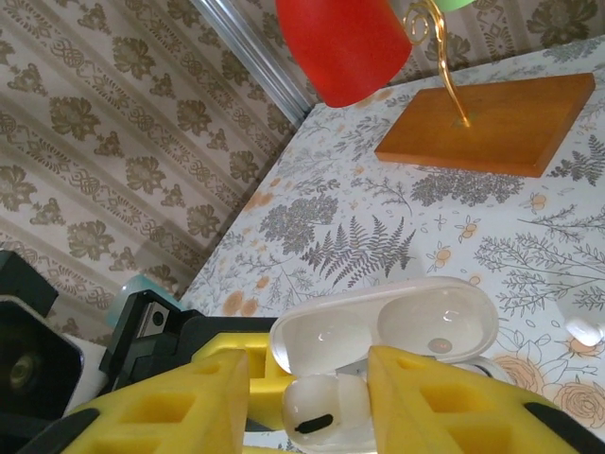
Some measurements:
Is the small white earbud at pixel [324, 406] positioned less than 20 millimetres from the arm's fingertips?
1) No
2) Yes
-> 2
